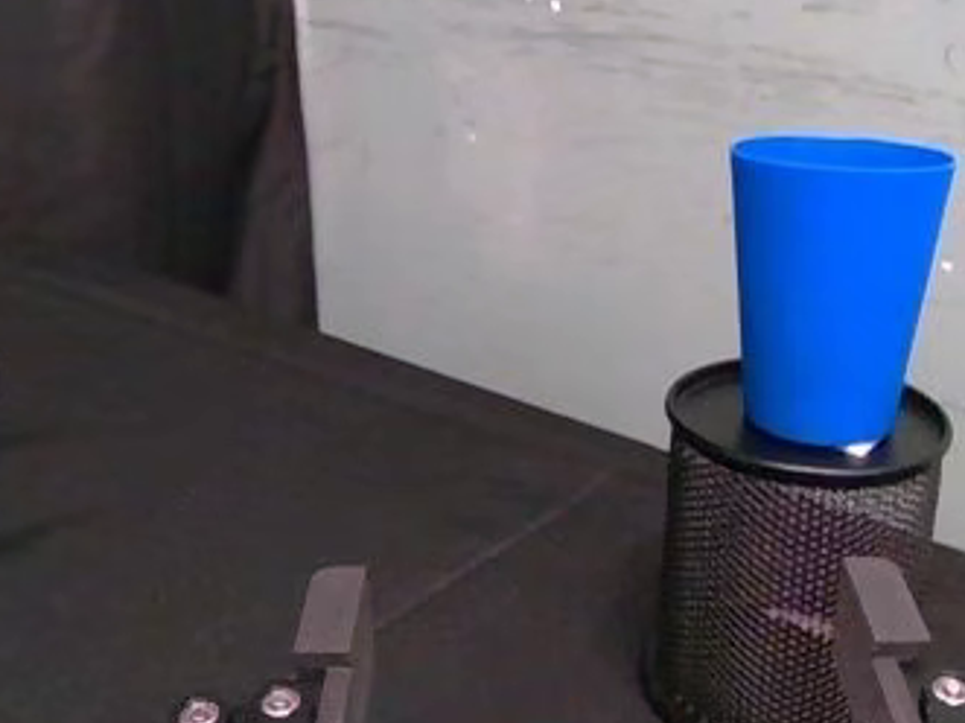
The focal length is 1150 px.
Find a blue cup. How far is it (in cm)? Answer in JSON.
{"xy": [835, 214], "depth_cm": 30.3}
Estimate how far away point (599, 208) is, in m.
0.891
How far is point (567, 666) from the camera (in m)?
0.382
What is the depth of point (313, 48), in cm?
108.2
